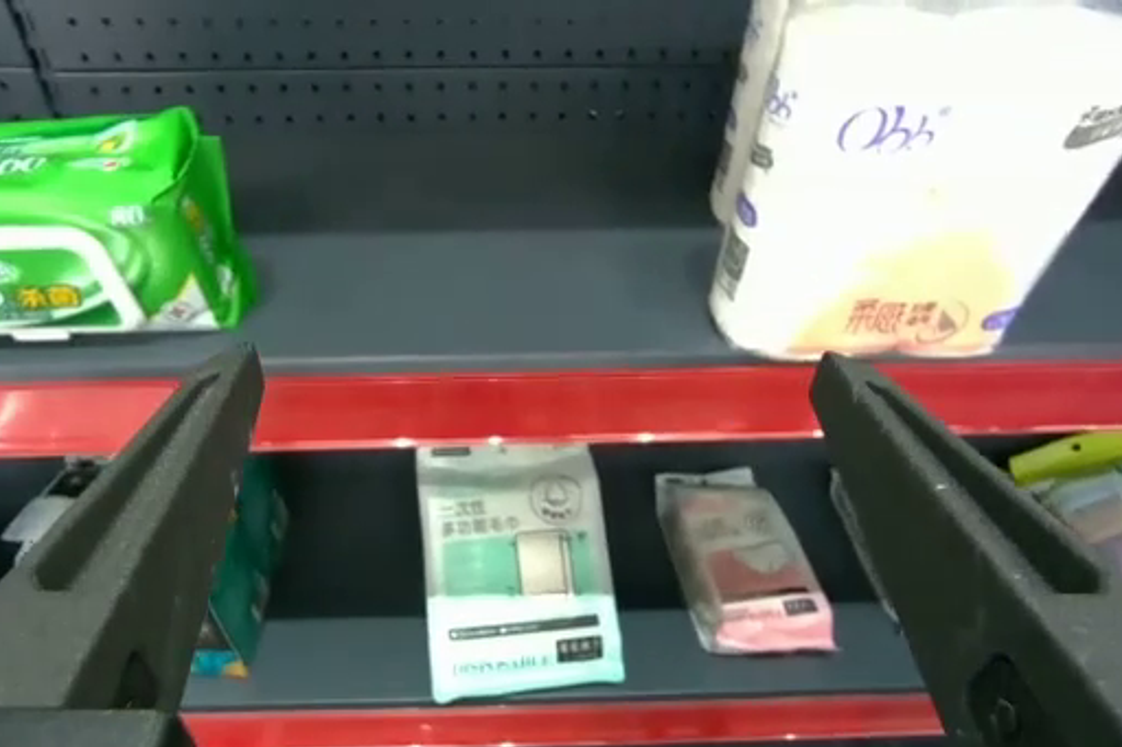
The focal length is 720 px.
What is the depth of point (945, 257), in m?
0.324
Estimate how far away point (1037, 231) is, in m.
0.314
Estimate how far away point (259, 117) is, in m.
0.564
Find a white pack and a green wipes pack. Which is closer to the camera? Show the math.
White pack: at (939, 117), depth: about 27.7 cm
Green wipes pack: at (33, 228), depth: about 31.7 cm
Depths: 27.7 < 31.7
Answer: white pack
